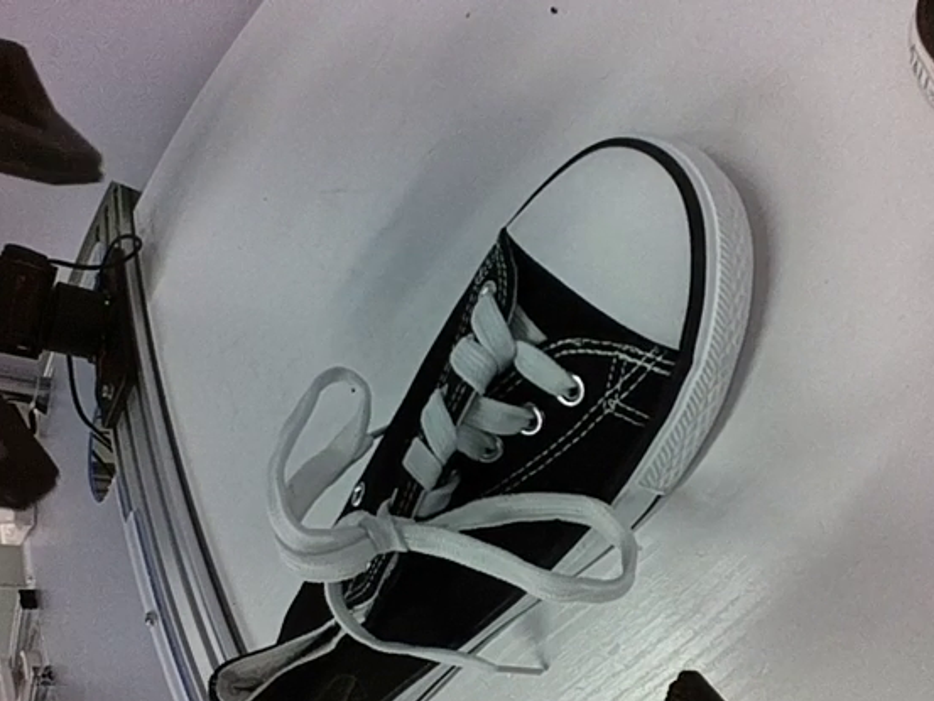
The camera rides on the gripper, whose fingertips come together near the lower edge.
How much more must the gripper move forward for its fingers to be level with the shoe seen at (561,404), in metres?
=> Roughly 0.081 metres.
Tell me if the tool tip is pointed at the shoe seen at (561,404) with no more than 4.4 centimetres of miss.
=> yes
